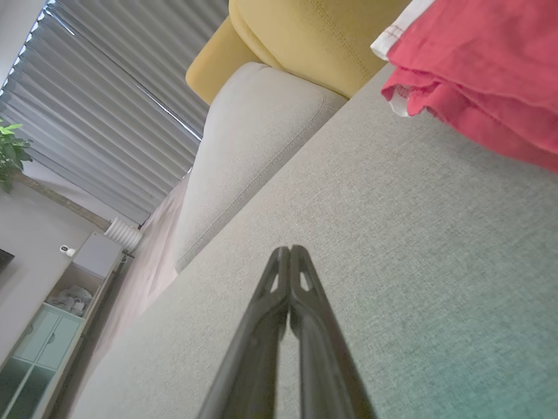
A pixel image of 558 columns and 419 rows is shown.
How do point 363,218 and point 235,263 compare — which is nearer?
point 363,218

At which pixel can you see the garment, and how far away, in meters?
(519, 81), 0.112 meters

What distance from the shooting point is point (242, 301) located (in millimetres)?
247

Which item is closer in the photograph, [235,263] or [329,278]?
[329,278]

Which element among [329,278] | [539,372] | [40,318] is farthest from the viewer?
[40,318]

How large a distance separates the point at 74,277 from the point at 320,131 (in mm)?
3114

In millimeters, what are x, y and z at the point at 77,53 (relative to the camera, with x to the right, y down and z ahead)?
(-2152, -1662, 3176)

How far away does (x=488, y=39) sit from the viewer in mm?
128

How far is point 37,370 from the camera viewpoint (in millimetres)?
1831

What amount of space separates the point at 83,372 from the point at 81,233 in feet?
5.774

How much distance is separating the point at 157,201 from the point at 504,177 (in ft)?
14.255

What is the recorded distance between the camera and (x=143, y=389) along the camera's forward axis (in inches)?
11.67

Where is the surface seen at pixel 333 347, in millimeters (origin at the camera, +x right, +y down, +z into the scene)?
(12, 30, 60)

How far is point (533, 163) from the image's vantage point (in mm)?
131

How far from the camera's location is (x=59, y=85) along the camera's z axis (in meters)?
3.291

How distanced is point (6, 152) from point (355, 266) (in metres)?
3.866

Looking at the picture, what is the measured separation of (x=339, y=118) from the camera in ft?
1.180

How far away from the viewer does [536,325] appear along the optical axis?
102 millimetres
